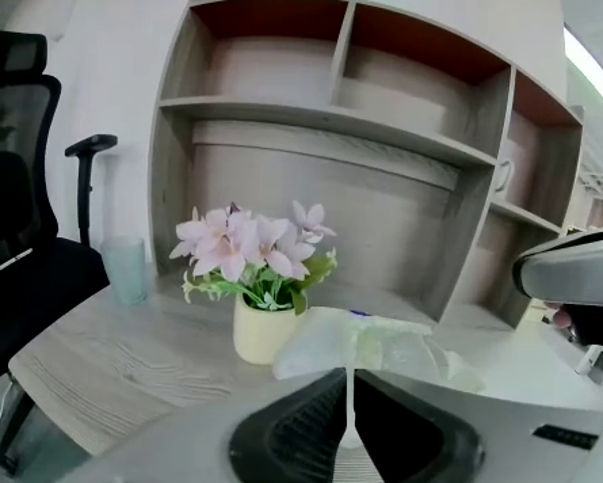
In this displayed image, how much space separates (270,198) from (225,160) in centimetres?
13.4

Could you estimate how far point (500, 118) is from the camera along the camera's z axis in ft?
0.772

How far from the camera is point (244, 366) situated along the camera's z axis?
23.3 cm

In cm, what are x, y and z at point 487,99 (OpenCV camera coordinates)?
(35.1, -31.1, 27.2)

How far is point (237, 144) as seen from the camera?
43.8 cm

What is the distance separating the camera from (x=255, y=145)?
432mm

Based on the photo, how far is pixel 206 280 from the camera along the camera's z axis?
0.746ft

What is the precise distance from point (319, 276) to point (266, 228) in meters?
0.086

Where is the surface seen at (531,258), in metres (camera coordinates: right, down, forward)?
(0.121, 0.005, 0.067)

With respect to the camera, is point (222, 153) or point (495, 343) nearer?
point (495, 343)

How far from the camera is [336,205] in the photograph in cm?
44.4

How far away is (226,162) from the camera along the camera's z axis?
456mm

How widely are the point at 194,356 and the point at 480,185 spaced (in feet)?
1.763

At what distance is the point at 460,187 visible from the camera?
0.355 meters

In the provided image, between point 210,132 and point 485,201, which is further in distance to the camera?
point 210,132

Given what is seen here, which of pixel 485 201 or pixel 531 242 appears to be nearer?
pixel 485 201

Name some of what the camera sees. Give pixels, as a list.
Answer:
- pack (362, 342)
- pale cup (125, 273)

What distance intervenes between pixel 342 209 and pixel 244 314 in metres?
0.307
